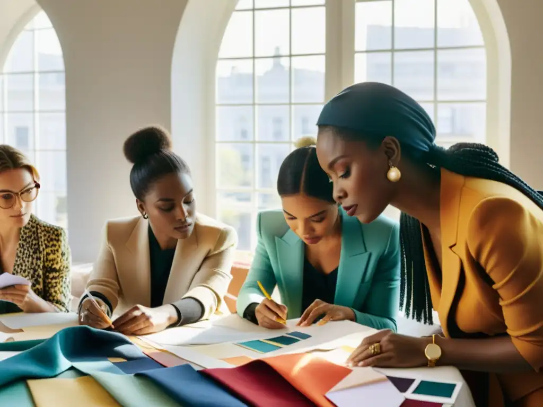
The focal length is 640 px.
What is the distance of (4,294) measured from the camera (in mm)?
2113

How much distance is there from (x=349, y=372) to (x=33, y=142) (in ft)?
13.2

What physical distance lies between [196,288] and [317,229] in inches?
18.8

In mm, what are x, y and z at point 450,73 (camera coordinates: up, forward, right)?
(717, 3512, 989)

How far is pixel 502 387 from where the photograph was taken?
1546 mm

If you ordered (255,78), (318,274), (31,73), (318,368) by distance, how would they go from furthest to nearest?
(31,73), (255,78), (318,274), (318,368)

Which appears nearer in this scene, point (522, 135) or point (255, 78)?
point (522, 135)

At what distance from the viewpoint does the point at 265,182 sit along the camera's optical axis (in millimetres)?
4012

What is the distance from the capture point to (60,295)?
2.44 m

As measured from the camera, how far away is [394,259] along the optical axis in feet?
7.12

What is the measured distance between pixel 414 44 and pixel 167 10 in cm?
145

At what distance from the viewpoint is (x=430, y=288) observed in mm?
1654

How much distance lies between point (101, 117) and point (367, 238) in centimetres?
239

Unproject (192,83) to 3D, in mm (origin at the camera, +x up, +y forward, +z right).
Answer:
(752, 3977, -493)

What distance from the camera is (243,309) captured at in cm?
204

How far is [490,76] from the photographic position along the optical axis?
3.41 meters

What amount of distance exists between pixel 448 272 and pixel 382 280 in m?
0.68

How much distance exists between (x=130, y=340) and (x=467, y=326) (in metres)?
0.84

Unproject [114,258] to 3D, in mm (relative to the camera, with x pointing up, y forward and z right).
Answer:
(-204, 2336, -578)

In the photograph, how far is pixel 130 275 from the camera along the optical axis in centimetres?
231

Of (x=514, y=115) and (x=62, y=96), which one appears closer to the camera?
(x=514, y=115)

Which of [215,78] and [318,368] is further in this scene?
[215,78]

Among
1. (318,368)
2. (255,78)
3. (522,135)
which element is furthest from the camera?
(255,78)
